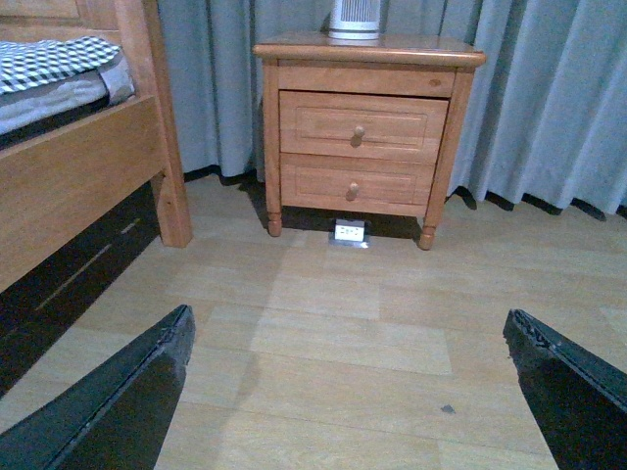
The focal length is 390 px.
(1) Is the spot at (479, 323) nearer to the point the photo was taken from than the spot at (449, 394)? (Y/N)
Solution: N
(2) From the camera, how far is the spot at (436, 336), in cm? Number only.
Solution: 79.8
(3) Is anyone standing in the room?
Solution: No, nobody is visible.
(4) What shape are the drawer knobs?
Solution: Round.
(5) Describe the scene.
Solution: A bedroom with a pale wood-look floor is seen from low down, with a wooden bed on the left and a wooden two-drawer cabinet against blue-grey curtains. A whitish cylindrical object sits on the cabinet, and a small light-coloured item lies on the floor beneath it. Two dark gripper fingers show at the lower left and right.
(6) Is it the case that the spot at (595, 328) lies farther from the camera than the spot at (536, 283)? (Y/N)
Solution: N
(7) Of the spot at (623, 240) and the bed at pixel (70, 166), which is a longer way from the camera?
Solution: spot at (623, 240)
